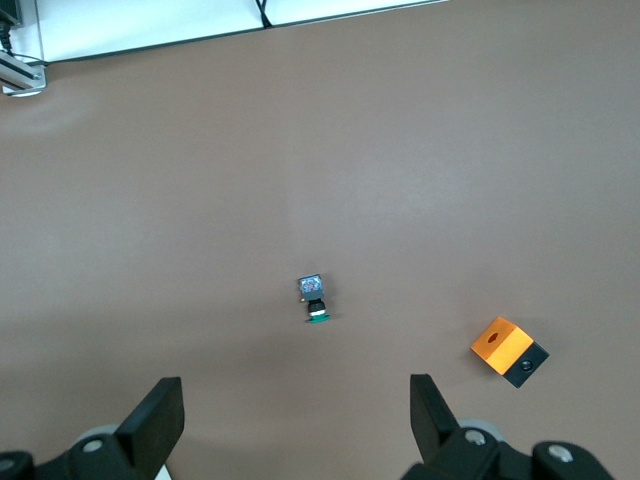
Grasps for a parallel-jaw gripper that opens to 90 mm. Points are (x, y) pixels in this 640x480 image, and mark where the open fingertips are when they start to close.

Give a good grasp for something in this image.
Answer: [[495, 374], [524, 328]]

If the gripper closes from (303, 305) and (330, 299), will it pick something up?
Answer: Yes

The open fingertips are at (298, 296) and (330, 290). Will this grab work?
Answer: Yes

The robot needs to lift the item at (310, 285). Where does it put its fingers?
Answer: [[300, 300], [330, 293]]

